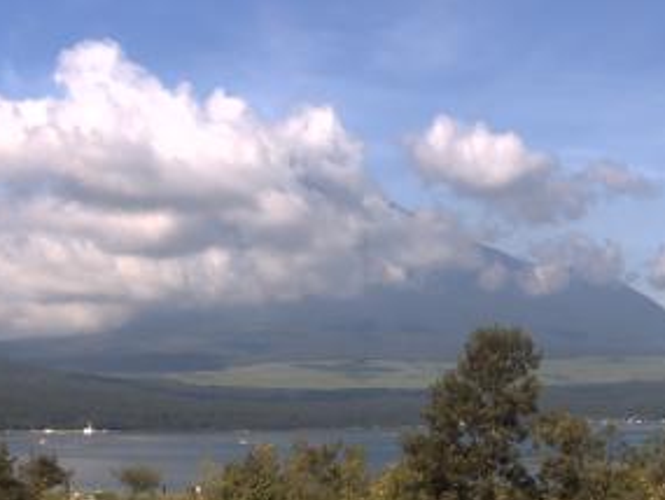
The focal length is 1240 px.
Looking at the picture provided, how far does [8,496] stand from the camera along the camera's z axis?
42.0 metres

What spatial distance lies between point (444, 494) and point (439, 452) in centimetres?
123

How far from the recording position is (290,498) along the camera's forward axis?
3498cm

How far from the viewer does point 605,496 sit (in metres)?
34.6

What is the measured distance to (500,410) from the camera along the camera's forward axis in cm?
3634

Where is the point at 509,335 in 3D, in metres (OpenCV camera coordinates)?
(5.24, 2.54, 37.64)

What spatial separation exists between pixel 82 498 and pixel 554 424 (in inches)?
554

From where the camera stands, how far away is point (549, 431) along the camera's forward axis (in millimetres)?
37615

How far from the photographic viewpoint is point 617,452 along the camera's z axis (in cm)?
4276

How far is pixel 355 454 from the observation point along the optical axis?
52370mm

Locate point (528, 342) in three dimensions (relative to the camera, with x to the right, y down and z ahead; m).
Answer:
(5.88, 2.79, 38.30)

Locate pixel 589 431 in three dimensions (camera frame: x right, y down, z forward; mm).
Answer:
(7830, 5552, 39116)

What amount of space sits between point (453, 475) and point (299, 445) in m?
19.1

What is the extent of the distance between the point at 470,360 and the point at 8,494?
55.8 ft

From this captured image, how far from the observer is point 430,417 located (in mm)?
36595

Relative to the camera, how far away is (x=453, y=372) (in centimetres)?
3750
